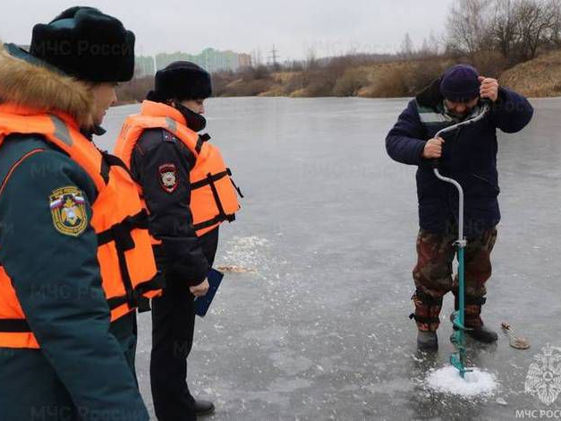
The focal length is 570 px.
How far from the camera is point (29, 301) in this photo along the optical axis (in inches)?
52.5

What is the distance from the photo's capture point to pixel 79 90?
156 centimetres

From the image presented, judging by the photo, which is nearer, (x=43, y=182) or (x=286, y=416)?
(x=43, y=182)

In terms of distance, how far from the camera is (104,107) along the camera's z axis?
1.73 metres

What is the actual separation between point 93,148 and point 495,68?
46.4 metres

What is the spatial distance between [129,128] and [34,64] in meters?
1.20

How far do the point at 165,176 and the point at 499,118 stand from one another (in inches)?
84.8

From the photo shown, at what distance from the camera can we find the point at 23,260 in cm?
133

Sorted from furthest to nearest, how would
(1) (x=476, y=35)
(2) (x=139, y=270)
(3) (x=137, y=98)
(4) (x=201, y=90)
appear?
(3) (x=137, y=98), (1) (x=476, y=35), (4) (x=201, y=90), (2) (x=139, y=270)

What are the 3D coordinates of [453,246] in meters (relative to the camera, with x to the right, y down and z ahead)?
(1.09, 0.23, 3.67)

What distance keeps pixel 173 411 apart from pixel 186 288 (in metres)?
0.62

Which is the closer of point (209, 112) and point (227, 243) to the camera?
point (227, 243)

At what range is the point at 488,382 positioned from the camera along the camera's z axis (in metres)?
3.35

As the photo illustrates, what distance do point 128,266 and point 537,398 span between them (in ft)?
8.43

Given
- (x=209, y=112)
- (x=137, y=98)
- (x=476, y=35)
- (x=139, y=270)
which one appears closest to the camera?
(x=139, y=270)

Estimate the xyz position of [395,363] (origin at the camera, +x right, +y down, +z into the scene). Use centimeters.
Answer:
(72, 96, 362)

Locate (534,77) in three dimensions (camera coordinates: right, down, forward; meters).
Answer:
(16.98, -8.90, 39.14)

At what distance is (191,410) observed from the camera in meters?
2.85

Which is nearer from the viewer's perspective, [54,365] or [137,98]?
[54,365]

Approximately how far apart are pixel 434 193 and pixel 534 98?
3246 cm

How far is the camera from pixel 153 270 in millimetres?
1753

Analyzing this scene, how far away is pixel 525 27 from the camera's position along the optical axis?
4556 centimetres

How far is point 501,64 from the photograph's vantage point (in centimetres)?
4432
